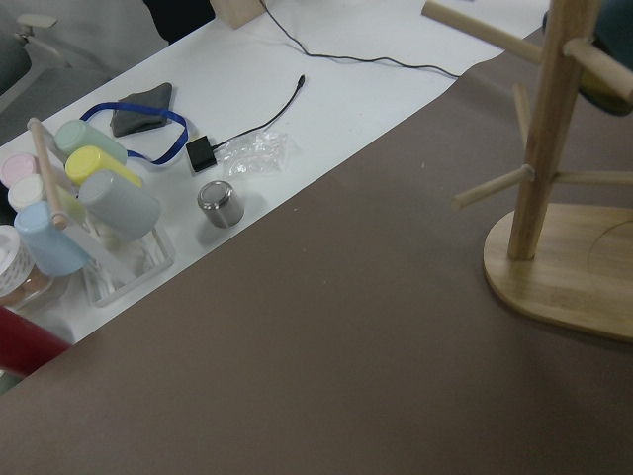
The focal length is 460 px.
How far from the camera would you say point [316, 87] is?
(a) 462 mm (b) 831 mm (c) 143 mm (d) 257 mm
(b) 831 mm
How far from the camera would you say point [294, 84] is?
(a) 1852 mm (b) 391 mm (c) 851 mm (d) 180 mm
(c) 851 mm
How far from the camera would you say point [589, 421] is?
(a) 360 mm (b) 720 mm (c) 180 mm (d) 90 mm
(a) 360 mm
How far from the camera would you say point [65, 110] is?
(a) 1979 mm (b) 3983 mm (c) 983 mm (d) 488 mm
(c) 983 mm
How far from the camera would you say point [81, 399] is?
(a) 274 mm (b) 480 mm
(b) 480 mm
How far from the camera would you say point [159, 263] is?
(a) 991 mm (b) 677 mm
(b) 677 mm
